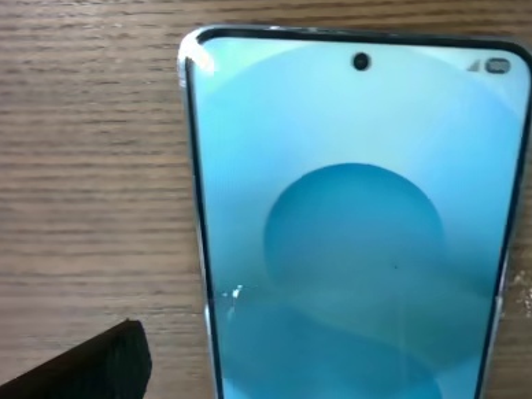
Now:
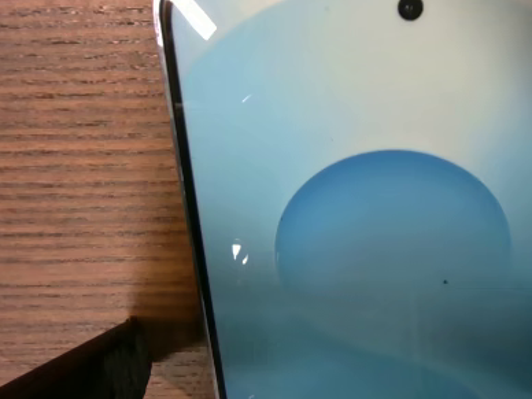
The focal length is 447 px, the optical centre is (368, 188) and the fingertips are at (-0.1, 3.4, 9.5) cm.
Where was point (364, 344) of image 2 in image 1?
[334, 322]
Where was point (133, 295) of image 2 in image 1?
[148, 282]
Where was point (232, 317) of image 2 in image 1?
[229, 300]
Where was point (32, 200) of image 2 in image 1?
[73, 203]
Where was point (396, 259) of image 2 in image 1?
[358, 250]
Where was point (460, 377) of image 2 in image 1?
[414, 353]
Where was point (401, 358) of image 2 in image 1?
[365, 336]
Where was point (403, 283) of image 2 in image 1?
[364, 269]
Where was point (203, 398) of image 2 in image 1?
[200, 376]
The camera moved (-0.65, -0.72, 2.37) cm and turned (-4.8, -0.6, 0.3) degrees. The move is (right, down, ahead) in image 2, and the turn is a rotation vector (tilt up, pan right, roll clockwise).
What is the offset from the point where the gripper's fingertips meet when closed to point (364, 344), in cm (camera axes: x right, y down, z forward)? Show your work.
Match in image 1: (334, 322)
Lens distortion: small
With the camera's turn undone = (334, 322) rotated by (4.8, 0.6, -0.3) degrees = (340, 282)
Shift in y = 282 - 344 = -62 px
Pixels from centre = 282 - 188 = 94 px
Depth = (focal length * move down - pixels from centre * move ahead) / shift = (447 * (-0.72) - 94 * 2.37) / (-62) = (-321.84 - 222.78) / (-62) = -544.62 / (-62) = 8.8 cm
Right of the camera = (x - centre x) * depth / focal length = (364 - 368) * 8.8 / 447 = -0.1 cm
Down from the camera = (y - centre y) * depth / focal length = (344 - 188) * 8.8 / 447 = 3.1 cm
Offset = (right, down, depth) - fingertips = (-0.1, 3.1, 8.8) - (-0.1, 3.4, 9.5) = (0.0, -0.3, -0.7) cm
Between the fingers? yes
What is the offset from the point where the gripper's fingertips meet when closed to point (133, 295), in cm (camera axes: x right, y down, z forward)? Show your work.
Match in image 1: (148, 282)
Lens distortion: small
With the camera's turn undone = (148, 282) rotated by (4.8, 0.6, -0.3) degrees = (157, 244)
Shift in y = 244 - 295 = -51 px
Pixels from centre = 244 - 188 = 56 px
Depth = (focal length * move down - pixels from centre * move ahead) / shift = (447 * (-0.72) - 56 * 2.37) / (-51) = (-321.84 - 132.72) / (-51) = -454.56 / (-51) = 8.9 cm
Right of the camera = (x - centre x) * depth / focal length = (133 - 368) * 8.9 / 447 = -4.7 cm
Down from the camera = (y - centre y) * depth / focal length = (295 - 188) * 8.9 / 447 = 2.1 cm
Offset = (right, down, depth) - fingertips = (-4.7, 2.1, 8.9) - (-0.1, 3.4, 9.5) = (-4.6, -1.3, -0.6) cm
Between the fingers? maybe
